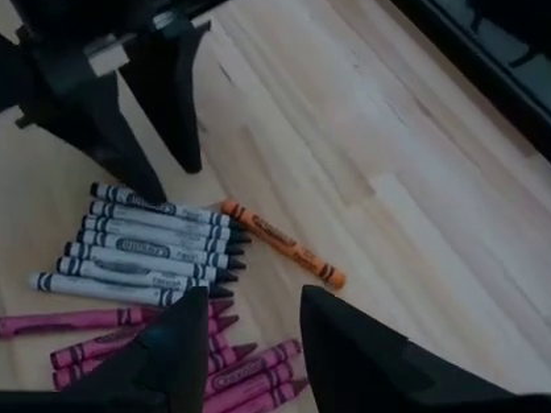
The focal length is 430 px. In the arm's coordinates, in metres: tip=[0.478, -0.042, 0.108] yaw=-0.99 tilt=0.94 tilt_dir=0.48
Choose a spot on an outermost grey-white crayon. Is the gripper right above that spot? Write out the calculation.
Outermost grey-white crayon: pixel (193, 213)
Going straight down, the gripper lands at: (202, 395)
Gap right in the image ≈ -0.008 m
Gap up in the image ≈ 0.096 m
Image right, in the arm's axes = (cos(yaw), sin(yaw)) = (cos(-0.99), sin(-0.99)) = (0.549, -0.836)
Image up, in the arm's axes = (-sin(yaw), cos(yaw)) = (0.836, 0.549)
Move = gap right * image right + gap up * image up = -0.008 * (0.549, -0.836) + 0.096 * (0.836, 0.549) = (0.076, 0.059) m
Goal = tip + move = (0.478, -0.042) + (0.076, 0.059) = (0.554, 0.017) m
Distance to move = sqrt(0.076^2 + 0.059^2) = 0.096 m
Lined up (within 0.02 m)? 0.096 >= 0.02, so no
